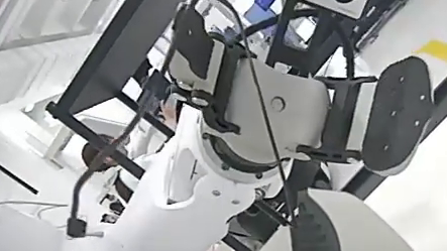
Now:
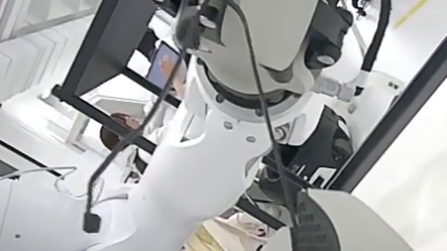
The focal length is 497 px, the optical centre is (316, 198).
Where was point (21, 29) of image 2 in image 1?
[13, 42]
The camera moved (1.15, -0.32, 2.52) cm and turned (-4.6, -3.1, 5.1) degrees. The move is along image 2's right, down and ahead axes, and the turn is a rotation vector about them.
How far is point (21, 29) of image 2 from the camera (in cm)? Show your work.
Match in image 1: (13, 42)
Lens distortion: too large to triangulate
Depth by eye ≈ 459.6 cm
